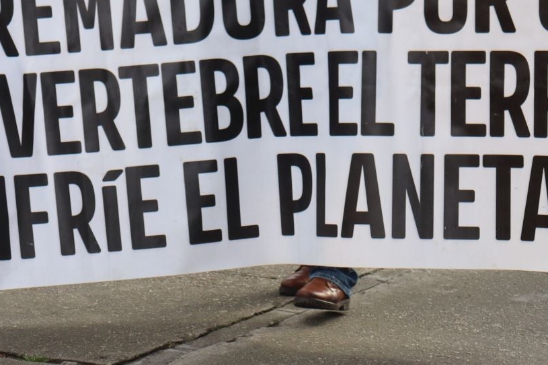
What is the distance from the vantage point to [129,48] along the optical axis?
497 cm

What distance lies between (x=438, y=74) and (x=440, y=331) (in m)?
1.09

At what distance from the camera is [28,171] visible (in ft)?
16.1

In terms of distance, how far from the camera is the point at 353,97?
4917mm

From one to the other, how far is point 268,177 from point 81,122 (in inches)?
26.8

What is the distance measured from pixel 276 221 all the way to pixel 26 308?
1.17 meters

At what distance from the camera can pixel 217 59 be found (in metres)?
4.97

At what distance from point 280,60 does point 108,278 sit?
0.97m

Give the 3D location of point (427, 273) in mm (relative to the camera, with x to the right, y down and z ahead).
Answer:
(700, 414, 6497)

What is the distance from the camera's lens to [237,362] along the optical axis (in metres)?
4.85

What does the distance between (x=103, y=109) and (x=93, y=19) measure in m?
0.32

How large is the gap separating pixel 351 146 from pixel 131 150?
0.76m

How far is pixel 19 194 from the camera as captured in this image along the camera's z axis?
490 centimetres

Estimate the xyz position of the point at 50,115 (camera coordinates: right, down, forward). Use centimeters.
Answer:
(-78, -23, 493)

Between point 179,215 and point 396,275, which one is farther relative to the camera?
point 396,275

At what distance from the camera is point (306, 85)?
4946mm

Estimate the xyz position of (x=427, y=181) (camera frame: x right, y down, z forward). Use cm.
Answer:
(52, 0, 484)

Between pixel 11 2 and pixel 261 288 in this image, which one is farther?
pixel 261 288

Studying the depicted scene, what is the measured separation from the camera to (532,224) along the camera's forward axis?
4.76 metres

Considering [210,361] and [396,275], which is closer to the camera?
[210,361]

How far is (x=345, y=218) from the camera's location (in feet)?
16.1
